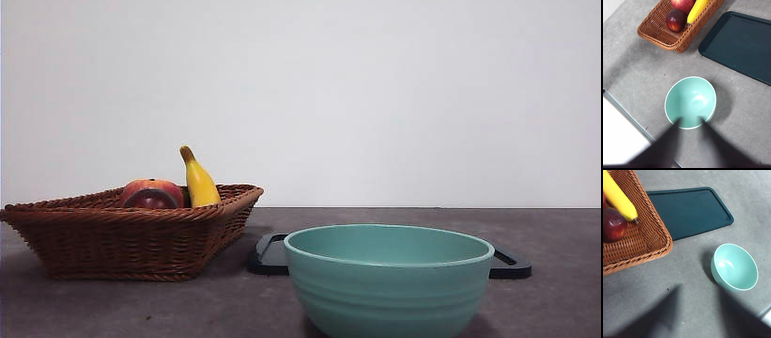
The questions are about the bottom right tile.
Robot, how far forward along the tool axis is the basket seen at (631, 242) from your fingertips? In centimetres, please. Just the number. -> 25.4
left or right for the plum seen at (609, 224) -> left
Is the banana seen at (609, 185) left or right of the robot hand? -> left
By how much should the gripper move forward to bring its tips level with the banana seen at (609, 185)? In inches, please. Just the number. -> 11.6
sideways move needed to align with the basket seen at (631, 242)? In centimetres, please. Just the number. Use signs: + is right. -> -14.8
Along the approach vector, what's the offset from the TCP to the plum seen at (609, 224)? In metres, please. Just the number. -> 0.205
